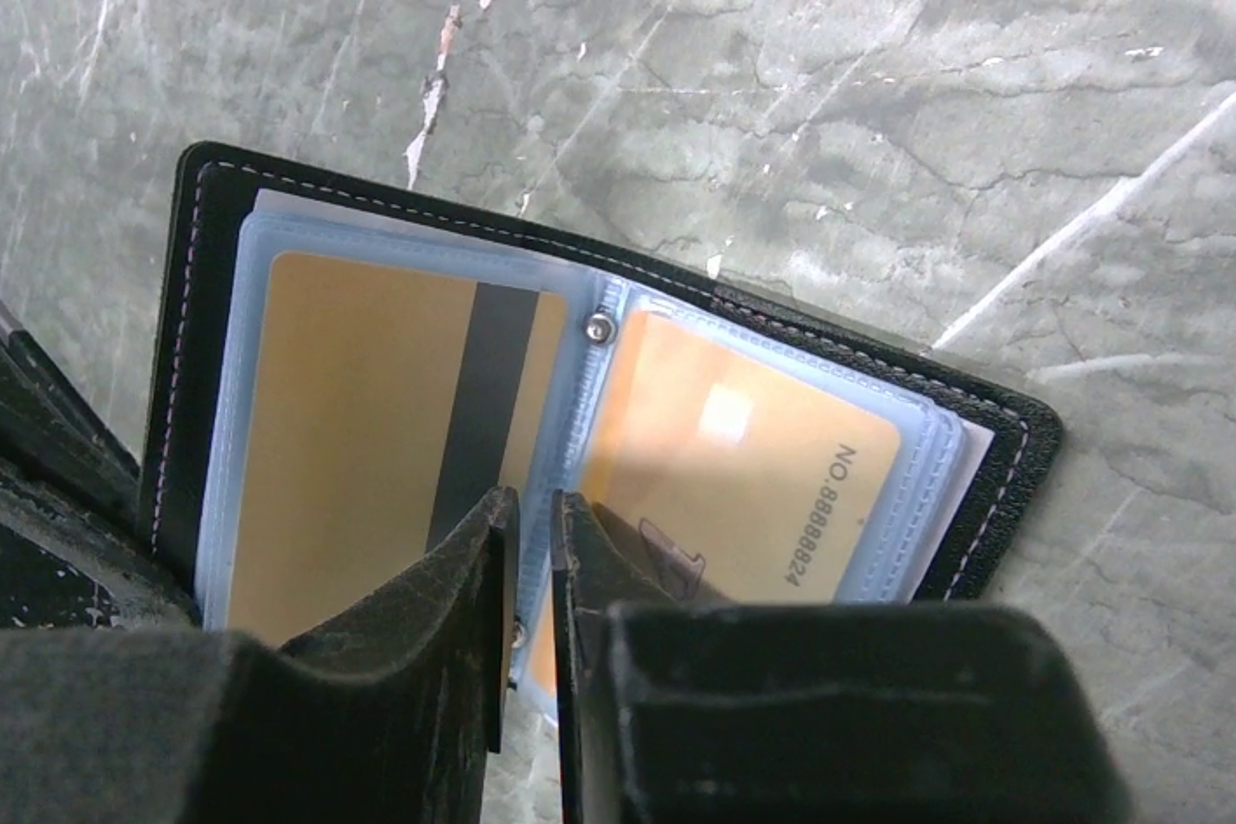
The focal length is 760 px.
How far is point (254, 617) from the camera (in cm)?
13.4
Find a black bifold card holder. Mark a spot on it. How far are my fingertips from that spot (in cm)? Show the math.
Where the fingertips would meet: at (534, 510), depth: about 14.9 cm
Black bifold card holder: at (423, 353), depth: about 13.2 cm
Forward = object depth - fingertip depth = 13.2 - 14.9 = -1.7 cm
Right of the fingertips: about -1.9 cm
Down from the fingertips: about -2.9 cm
Total distance = sqrt(forward^2 + right^2 + down^2) = sqrt((-1.7)^2 + (-1.9)^2 + (-2.9)^2) = 3.9 cm
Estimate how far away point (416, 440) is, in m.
0.14
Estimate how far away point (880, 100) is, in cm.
11.7
